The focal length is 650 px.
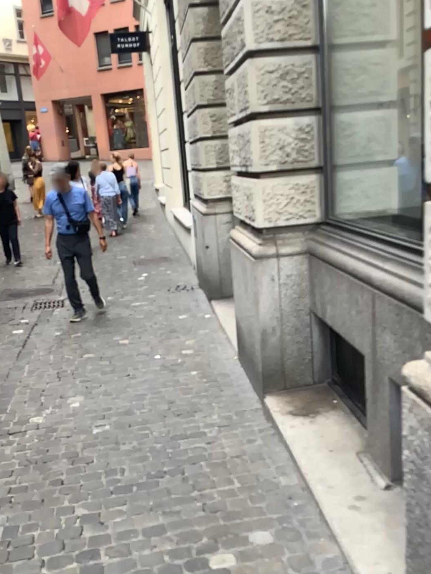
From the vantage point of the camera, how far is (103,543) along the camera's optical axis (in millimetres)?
2546

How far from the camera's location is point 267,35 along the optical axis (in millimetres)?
3602

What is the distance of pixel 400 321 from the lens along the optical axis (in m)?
2.50

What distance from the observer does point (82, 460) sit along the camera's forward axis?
3353 millimetres

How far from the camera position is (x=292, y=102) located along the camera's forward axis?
3.60m

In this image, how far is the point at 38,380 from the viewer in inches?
189

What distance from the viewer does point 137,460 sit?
3293 mm

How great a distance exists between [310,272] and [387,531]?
5.62ft

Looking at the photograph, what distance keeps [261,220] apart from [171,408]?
4.22 feet

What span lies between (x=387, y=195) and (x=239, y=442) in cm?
171

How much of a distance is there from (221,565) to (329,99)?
8.35ft

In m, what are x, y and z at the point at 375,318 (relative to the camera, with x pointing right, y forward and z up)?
(0.69, 2.78, -0.14)

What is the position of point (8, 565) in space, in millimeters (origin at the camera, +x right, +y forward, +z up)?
(-803, 2457, -1080)

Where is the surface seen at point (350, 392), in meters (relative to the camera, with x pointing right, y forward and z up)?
(0.75, 3.55, -0.59)

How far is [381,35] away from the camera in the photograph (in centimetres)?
369

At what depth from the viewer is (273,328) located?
380 cm

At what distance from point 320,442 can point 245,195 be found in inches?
59.6
